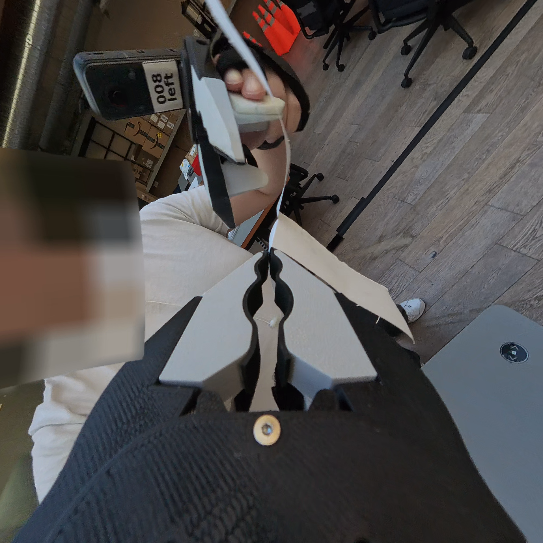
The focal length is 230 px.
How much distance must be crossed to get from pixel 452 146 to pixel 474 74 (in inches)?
19.98

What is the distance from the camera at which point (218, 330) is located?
7.9 cm

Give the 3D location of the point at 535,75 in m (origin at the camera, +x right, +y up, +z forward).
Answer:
(1.379, 1.023, 1.189)

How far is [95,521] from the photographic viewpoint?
0.127ft

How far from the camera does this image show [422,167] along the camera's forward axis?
1.489 m

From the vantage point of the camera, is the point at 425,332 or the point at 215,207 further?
the point at 425,332

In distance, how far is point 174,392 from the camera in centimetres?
6.2

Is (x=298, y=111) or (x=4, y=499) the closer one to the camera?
(x=298, y=111)

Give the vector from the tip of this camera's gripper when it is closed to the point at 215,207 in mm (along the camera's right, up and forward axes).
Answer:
(-43, 38, 28)

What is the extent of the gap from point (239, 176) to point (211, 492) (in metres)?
0.212

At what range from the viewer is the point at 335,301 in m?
0.092

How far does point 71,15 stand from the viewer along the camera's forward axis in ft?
9.337

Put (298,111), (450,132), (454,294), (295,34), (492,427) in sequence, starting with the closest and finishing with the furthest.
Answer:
(298,111) → (492,427) → (454,294) → (450,132) → (295,34)

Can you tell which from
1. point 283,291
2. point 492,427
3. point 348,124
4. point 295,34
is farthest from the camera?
point 295,34

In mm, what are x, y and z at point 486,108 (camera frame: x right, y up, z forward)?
(1242, 940, 1313)

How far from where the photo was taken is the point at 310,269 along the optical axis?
15.6 centimetres

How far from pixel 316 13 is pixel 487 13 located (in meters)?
1.450

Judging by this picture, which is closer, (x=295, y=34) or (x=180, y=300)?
(x=180, y=300)

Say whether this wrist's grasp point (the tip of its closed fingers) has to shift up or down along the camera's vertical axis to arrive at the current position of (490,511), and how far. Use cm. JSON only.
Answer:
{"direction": "down", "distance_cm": 5.8}

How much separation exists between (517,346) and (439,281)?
934mm

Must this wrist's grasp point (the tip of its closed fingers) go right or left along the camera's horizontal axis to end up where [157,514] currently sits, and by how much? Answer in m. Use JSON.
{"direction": "left", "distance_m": 0.018}

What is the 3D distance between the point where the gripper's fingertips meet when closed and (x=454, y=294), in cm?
136.8

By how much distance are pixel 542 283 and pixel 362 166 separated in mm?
1367

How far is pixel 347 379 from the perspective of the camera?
0.211ft

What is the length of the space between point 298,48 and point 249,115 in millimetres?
5063

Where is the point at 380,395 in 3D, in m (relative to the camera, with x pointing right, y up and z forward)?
(0.029, -0.033, 0.060)

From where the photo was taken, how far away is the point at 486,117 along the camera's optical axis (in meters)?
1.301
